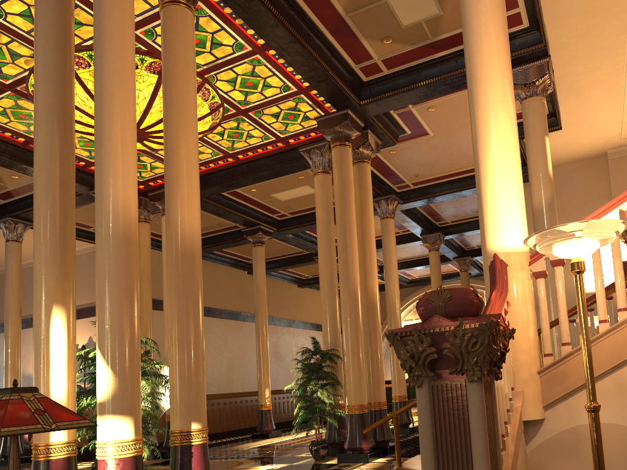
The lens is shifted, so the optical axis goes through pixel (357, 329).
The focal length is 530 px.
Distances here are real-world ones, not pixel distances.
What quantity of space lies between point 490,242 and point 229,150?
328 inches

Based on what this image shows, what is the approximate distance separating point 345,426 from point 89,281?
37.4 feet

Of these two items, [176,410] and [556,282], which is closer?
[556,282]

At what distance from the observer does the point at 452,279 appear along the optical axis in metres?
25.2

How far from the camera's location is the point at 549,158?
8.06 m

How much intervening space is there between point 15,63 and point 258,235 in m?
7.67

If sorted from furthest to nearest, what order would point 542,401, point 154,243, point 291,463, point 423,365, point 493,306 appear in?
point 154,243 → point 291,463 → point 542,401 → point 493,306 → point 423,365

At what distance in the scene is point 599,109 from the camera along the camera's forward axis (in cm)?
1059

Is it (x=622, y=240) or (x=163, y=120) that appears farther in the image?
(x=622, y=240)

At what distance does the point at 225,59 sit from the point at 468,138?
5.37 meters

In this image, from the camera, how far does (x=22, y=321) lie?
18117 millimetres

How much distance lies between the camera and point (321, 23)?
7312mm

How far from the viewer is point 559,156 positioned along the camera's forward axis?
41.8ft

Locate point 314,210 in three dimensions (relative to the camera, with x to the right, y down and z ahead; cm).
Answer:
(-119, -333, 1490)

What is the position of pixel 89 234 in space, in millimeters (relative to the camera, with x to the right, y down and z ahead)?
(-7665, -2742, 15243)

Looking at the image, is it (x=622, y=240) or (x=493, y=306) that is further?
(x=622, y=240)

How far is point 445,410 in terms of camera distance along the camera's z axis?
2239mm

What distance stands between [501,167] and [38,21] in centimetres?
468

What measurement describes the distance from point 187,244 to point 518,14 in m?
5.68

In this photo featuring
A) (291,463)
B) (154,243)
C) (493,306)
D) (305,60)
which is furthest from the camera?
(154,243)

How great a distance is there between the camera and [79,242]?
653 inches

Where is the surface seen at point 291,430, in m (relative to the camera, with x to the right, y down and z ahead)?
(-1.98, 3.17, 16.74)

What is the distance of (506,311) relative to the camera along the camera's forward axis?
3651 mm
